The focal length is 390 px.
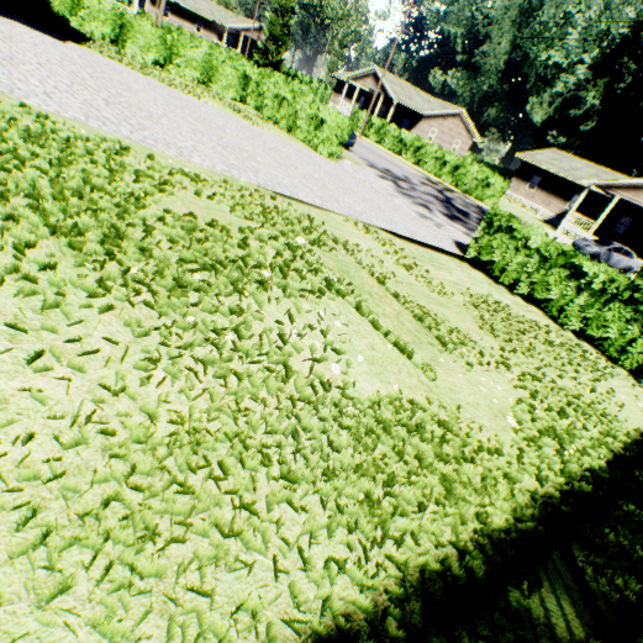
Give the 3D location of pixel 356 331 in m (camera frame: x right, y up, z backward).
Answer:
(0.34, -0.10, -3.78)

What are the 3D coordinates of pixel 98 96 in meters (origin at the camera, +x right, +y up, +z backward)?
(-4.54, 4.56, -8.26)

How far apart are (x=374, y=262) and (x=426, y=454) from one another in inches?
185

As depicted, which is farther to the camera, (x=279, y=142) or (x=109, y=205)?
(x=279, y=142)

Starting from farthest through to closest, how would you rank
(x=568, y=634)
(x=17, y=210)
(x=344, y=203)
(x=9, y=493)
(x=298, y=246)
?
(x=344, y=203) → (x=298, y=246) → (x=17, y=210) → (x=568, y=634) → (x=9, y=493)

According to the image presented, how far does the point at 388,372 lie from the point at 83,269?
2.60 meters

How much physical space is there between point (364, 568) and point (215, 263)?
2.51 meters

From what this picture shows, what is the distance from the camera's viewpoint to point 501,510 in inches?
114

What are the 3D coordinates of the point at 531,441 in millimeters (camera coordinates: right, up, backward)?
(2249, -1285, -4154)

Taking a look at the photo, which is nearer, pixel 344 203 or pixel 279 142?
pixel 344 203

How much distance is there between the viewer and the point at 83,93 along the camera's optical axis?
26.1ft

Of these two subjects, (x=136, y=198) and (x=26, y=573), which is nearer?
(x=26, y=573)

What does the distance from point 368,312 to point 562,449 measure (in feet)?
8.52

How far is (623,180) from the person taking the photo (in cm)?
3168

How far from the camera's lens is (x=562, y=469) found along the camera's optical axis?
151 inches

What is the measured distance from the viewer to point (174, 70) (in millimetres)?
22495

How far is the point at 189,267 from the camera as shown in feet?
10.6

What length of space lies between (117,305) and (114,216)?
1273mm

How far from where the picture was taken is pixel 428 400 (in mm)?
3842

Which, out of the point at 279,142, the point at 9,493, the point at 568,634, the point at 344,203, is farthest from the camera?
the point at 279,142

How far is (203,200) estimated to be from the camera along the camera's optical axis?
4872 mm

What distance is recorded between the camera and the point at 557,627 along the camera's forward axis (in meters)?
2.24

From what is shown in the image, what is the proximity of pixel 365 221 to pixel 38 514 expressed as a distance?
957cm
